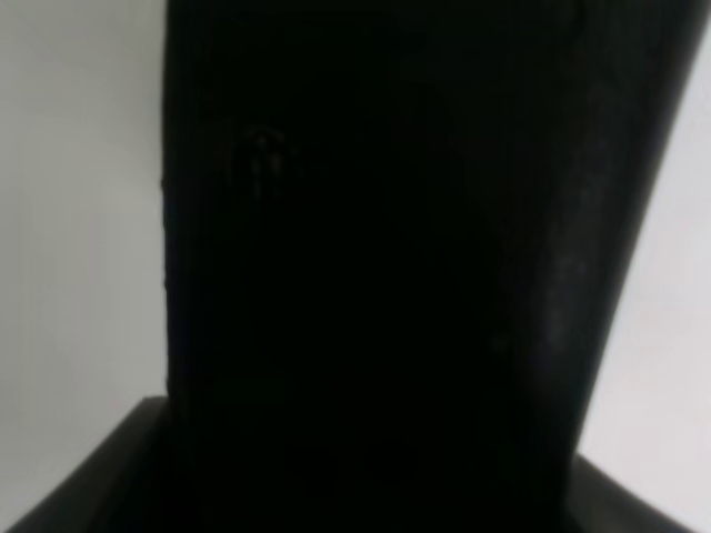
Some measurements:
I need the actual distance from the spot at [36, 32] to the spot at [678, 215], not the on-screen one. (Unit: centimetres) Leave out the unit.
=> 21.7
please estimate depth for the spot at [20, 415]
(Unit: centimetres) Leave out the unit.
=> 25.1
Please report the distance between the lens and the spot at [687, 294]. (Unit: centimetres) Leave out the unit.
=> 23.6
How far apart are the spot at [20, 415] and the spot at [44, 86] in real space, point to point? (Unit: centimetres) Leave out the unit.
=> 11.8
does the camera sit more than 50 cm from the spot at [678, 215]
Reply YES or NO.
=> NO
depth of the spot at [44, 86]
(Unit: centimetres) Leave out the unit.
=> 22.4
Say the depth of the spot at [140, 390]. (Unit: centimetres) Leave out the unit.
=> 24.9
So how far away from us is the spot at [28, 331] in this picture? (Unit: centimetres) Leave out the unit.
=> 24.4
